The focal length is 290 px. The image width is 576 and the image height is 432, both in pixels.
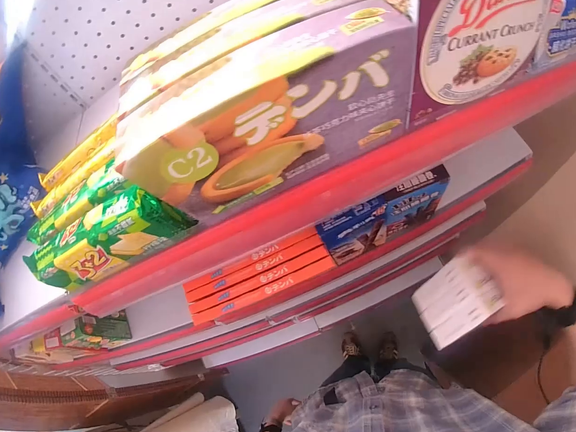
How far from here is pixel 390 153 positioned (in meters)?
0.183

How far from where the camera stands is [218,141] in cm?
12.3

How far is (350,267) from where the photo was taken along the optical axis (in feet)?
1.567

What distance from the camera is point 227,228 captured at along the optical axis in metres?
0.194

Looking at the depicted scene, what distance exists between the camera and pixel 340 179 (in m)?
0.189

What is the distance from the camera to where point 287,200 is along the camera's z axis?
191mm

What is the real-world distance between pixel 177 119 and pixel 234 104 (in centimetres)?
2.4

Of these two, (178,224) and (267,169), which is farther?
(178,224)

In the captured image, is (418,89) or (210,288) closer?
(418,89)

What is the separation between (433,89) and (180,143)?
140 millimetres

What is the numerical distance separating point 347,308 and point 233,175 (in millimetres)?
1256

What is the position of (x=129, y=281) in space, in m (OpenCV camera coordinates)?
(-0.132, 0.056, 0.209)

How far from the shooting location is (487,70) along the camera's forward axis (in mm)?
137

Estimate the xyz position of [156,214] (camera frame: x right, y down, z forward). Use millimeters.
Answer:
(-78, 1, 158)

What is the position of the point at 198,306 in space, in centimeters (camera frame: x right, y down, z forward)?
(-13.0, 13.1, 38.8)

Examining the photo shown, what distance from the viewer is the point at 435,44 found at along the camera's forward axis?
0.109 m

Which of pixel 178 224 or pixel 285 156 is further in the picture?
pixel 178 224

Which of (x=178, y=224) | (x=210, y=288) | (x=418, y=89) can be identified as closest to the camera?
(x=418, y=89)

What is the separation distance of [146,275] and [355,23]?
0.222 meters

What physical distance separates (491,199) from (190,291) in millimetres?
734

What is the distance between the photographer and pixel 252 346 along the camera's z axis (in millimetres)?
1354

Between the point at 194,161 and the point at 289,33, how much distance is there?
7.1 cm

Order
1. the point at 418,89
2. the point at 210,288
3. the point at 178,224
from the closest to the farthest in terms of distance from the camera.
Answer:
the point at 418,89 < the point at 178,224 < the point at 210,288
